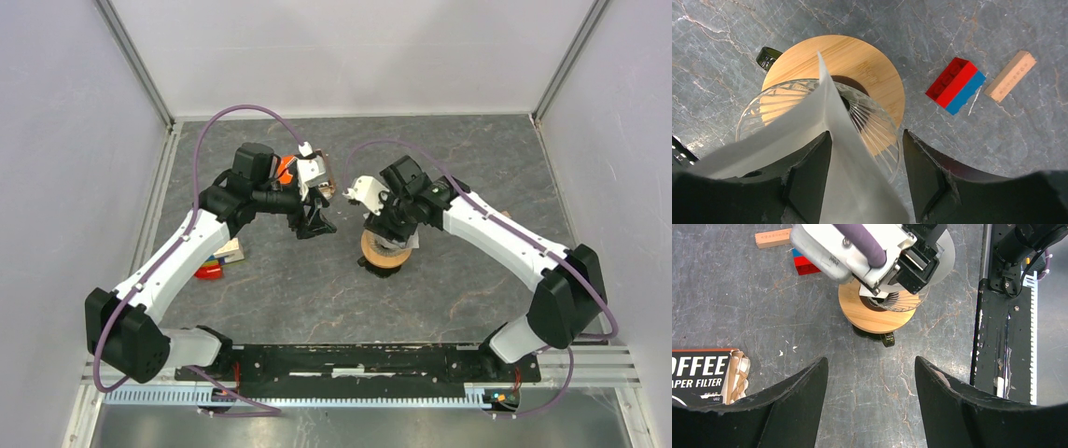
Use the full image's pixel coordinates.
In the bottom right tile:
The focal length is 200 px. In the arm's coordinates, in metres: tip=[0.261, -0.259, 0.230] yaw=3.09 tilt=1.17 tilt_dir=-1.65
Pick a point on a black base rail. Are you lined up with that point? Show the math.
Black base rail: pixel (999, 317)
Where the gripper would land if lowered straight down: (863, 382)
Gap right in the image ≈ 0.282 m
Gap up in the image ≈ 0.134 m
Image right, in the arm's axes = (cos(yaw), sin(yaw)) = (cos(3.09), sin(3.09)) = (-0.999, 0.052)
Image up, in the arm's axes = (-sin(yaw), cos(yaw)) = (-0.052, -0.999)
Move = gap right × image right + gap up × image up = 0.282 × (-0.999, 0.052) + 0.134 × (-0.052, -0.999) = (-0.289, -0.119) m
New position = tip + move = (0.261, -0.259) + (-0.289, -0.119) = (-0.028, -0.378) m
Length of the move = √((-0.289)² + (-0.119)²) = 0.313 m
Lined up (within 0.02 m)? 0.313 ≥ 0.02, so no
